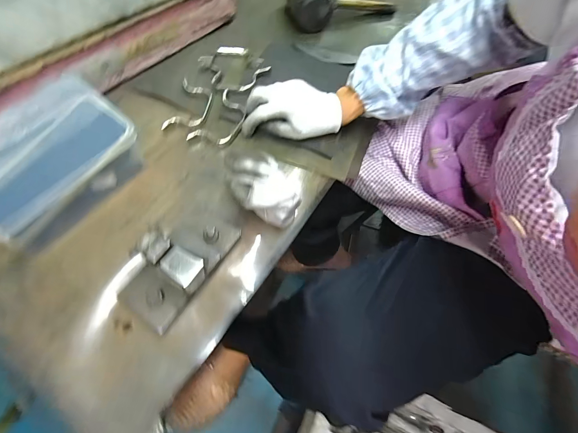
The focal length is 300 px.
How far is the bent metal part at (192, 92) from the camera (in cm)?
45.7
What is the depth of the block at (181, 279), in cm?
31.1
